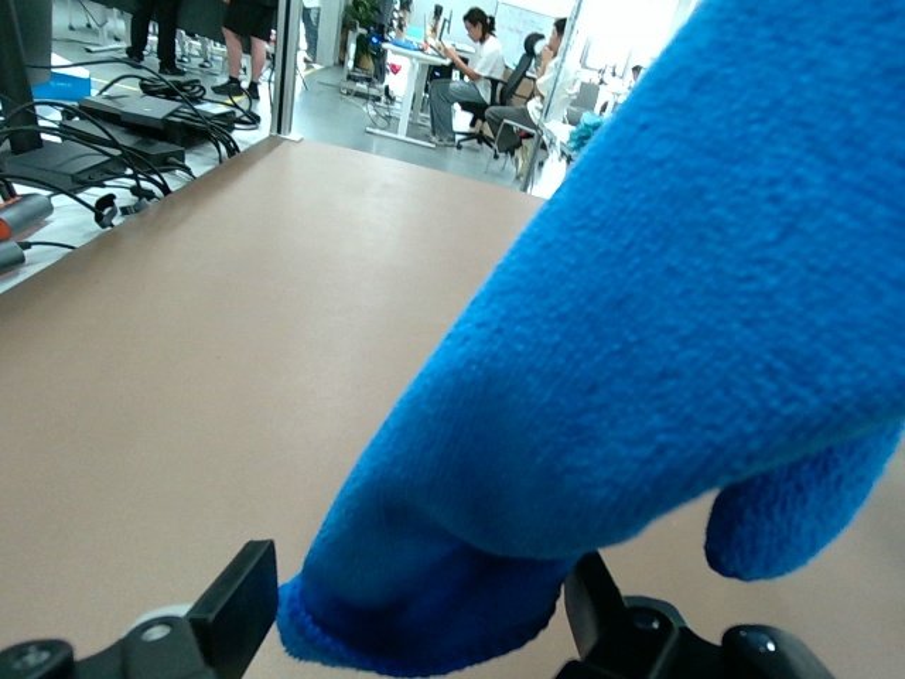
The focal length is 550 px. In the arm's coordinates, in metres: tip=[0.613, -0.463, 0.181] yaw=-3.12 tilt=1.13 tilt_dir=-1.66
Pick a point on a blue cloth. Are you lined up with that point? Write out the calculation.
Blue cloth: at (686, 333)
Spot straight below the gripper: below the image
Error right in the image ~ 0.020 m
Error up in the image ~ -0.042 m (measured parallel to the ground, though from here the point appears above the landing spot)
Image right, in the arm's axes = (cos(yaw), sin(yaw)) = (cos(-3.12), sin(-3.12)) = (-1.000, -0.022)
Image up, in the arm's axes = (-sin(yaw), cos(yaw)) = (0.022, -1.000)
Move = error right * image right + error up * image up = 0.020 * (-1.000, -0.022) + (-0.042) * (0.022, -1.000) = (-0.021, 0.042) m
Goal = tip + move = (0.613, -0.463) + (-0.021, 0.042) = (0.592, -0.421) m
Length of the move = sqrt((-0.021)**2 + 0.042**2) = 0.047 m
Lined up (within 0.02 m)? 0.047 >= 0.02, so no
